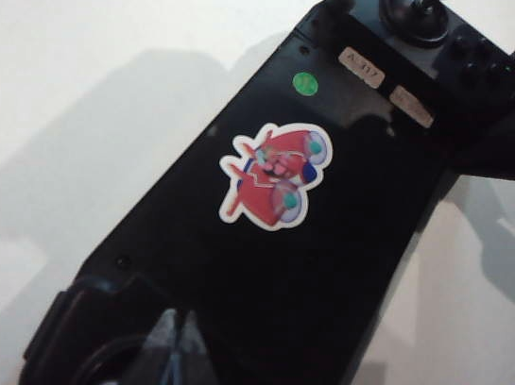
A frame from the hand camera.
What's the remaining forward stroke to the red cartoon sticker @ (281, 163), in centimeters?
6.0 cm more.
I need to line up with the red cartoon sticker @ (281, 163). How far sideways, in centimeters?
Something like 2.9 cm to the right.
